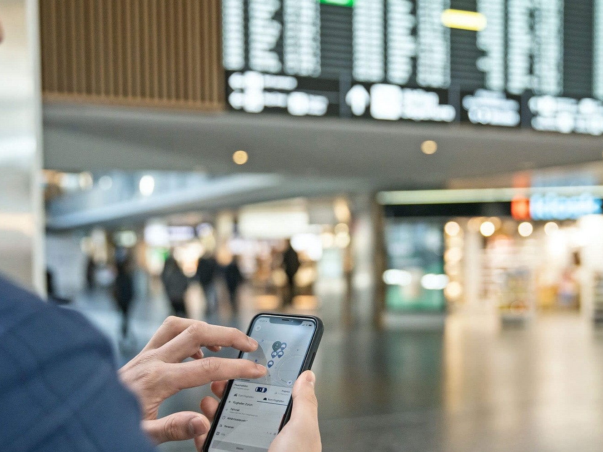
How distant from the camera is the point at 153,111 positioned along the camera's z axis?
5048mm

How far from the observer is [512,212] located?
16.3 m

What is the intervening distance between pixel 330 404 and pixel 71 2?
4061mm

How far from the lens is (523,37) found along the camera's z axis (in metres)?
5.70

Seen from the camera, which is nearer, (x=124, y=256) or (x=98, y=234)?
(x=124, y=256)

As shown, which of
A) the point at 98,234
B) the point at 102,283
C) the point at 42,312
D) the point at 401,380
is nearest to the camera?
the point at 42,312

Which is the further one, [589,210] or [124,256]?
[589,210]

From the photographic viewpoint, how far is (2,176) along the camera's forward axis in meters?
4.35

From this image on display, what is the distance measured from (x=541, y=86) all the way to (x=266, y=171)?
4.52 m

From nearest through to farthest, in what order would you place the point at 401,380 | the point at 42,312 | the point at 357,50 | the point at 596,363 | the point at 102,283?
the point at 42,312, the point at 357,50, the point at 401,380, the point at 596,363, the point at 102,283

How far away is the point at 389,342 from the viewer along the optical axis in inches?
452

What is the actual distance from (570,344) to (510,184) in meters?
4.16

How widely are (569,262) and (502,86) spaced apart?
46.3ft

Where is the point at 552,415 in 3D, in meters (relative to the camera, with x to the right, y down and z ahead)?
(2.16, 1.63, 6.21)

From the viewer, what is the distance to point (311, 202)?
16.5 metres

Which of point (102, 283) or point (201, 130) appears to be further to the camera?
point (102, 283)

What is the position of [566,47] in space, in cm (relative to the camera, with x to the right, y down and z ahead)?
(215, -145, 589)

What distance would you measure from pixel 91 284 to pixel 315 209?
926 cm

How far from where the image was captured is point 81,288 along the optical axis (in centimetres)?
2461

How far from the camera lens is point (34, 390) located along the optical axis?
15.4 inches

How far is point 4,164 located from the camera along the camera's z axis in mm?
4341

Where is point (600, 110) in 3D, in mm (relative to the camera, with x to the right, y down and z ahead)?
(2508, -968, 6080)

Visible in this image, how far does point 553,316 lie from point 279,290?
22.9 feet
